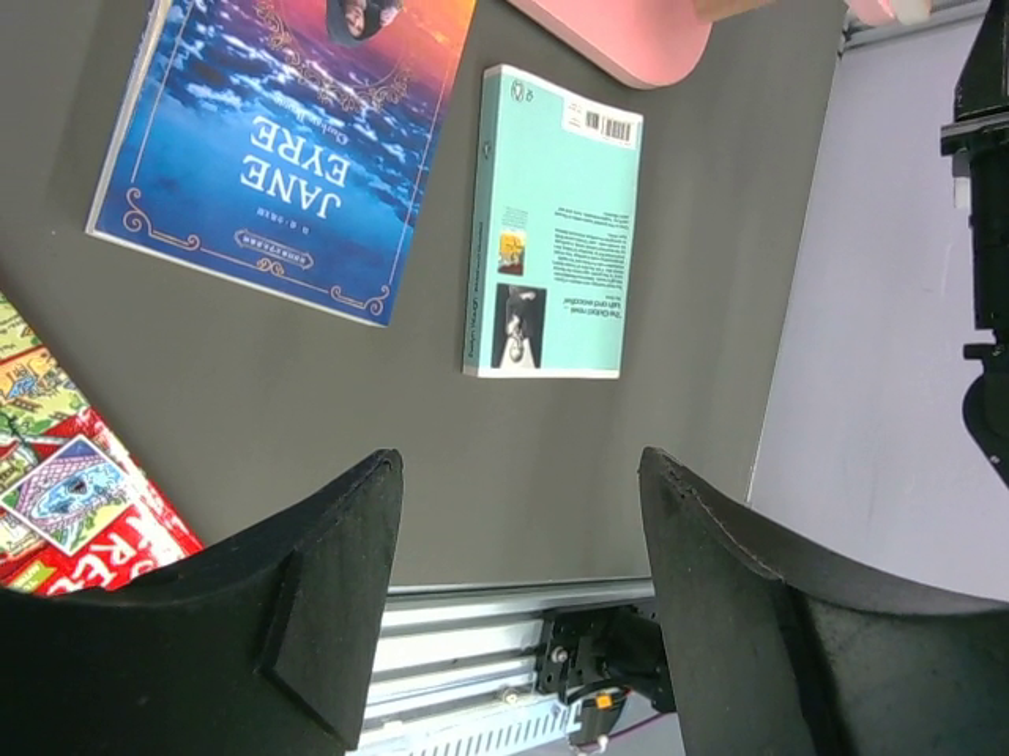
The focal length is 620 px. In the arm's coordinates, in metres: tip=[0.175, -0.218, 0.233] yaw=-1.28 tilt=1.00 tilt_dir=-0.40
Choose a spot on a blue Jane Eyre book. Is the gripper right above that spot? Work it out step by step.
Blue Jane Eyre book: at (275, 137)
Where the gripper would land: (208, 368)
Error right in the picture ≈ 0.030 m
Error up in the picture ≈ 0.111 m
Picture right, in the arm's axes = (cos(yaw), sin(yaw)) = (cos(-1.28), sin(-1.28)) = (0.287, -0.958)
Picture up, in the arm's axes = (-sin(yaw), cos(yaw)) = (0.958, 0.287)
Move = error right × picture right + error up × picture up = 0.030 × (0.287, -0.958) + 0.111 × (0.958, 0.287) = (0.115, 0.003) m
Goal = tip + move = (0.175, -0.218) + (0.115, 0.003) = (0.290, -0.215) m
Distance to move = √(0.115² + 0.003²) = 0.115 m
Lined up (within 0.02 m)? 0.115 ≥ 0.02, so no
